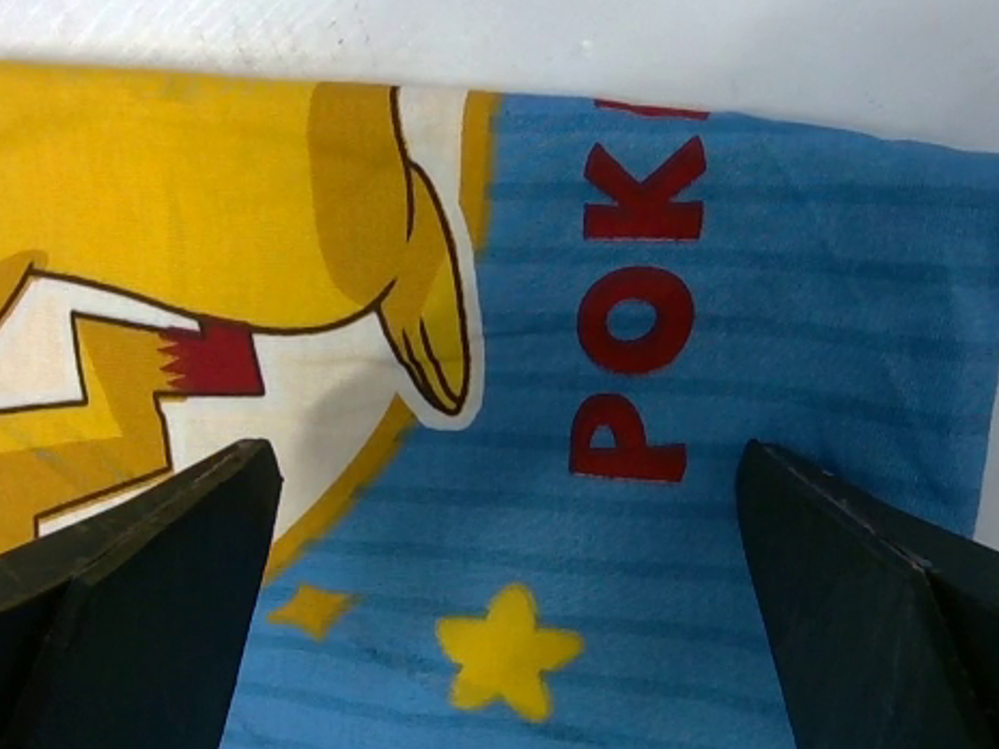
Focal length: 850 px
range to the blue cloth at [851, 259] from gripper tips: 7 cm
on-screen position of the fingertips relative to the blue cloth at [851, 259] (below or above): below
